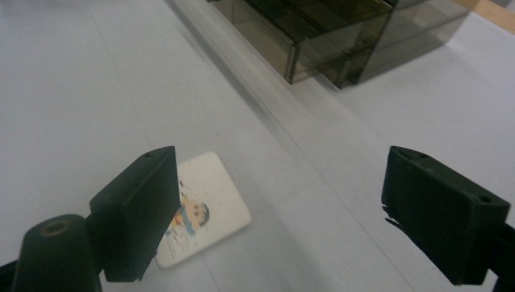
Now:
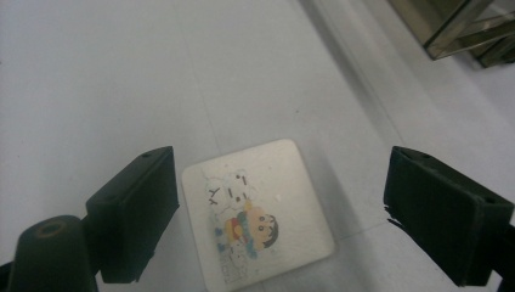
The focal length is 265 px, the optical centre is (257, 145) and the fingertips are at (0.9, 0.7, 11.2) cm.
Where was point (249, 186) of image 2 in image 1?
[185, 186]
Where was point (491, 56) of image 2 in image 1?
[341, 79]
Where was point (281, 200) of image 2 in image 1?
[209, 192]
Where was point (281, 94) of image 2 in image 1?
[204, 123]
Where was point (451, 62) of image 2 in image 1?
[318, 86]
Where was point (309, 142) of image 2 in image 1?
[227, 153]
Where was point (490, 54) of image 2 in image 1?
[340, 78]
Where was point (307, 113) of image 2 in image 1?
[225, 133]
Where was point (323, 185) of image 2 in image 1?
[240, 179]
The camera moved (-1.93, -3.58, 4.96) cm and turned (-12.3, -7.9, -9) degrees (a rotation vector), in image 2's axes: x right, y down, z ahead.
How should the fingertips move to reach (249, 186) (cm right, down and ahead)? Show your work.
In image 1: (185, 186)
Lens distortion: small
Corrected for the turn = (185, 186) rotated by (12.3, 7.9, 9) degrees = (222, 120)
Parallax in y = 120 - 186 = -66 px
Pixels from centre = 120 - 145 = -25 px
Depth = (focal length × move down - pixels from centre × move ahead) / parallax = (265 × (-3.58) - (-25) × 4.96) / (-66) = (-948.7 - (-124)) / (-66) = -824.7 / (-66) = 12.5 cm
Right of the camera = (x - centre x) × depth / focal length = (249 - 257) × 12.5 / 265 = -0.4 cm
Down from the camera = (y - centre y) × depth / focal length = (186 - 145) × 12.5 / 265 = 1.9 cm
Offset = (right, down, depth) - fingertips = (-0.4, 1.9, 12.5) - (0.9, 0.7, 11.2) = (-1.3, 1.2, 1.3) cm
Would closing now pinch that exact spot? maybe
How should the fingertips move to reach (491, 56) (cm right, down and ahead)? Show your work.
In image 1: (341, 79)
Lens distortion: small
Corrected for the turn = (341, 79) rotated by (12.3, 7.9, 9) degrees = (408, 28)
Parallax in x = 408 - 491 = -83 px
Pixels from centre = 408 - 257 = 151 px
Depth = (focal length × move right - pixels from centre × move ahead) / parallax = (265 × (-1.93) - 151 × 4.96) / (-83) = (-511.45 - 748.96) / (-83) = -1260.41 / (-83) = 15.2 cm
Right of the camera ≈ 13.6 cm
Down from the camera ≈ -5.2 cm
Offset = (right, down, depth) - fingertips = (13.6, -5.2, 15.2) - (0.9, 0.7, 11.2) = (12.7, -5.9, 4.0) cm
Would closing now pinch that exact spot? no
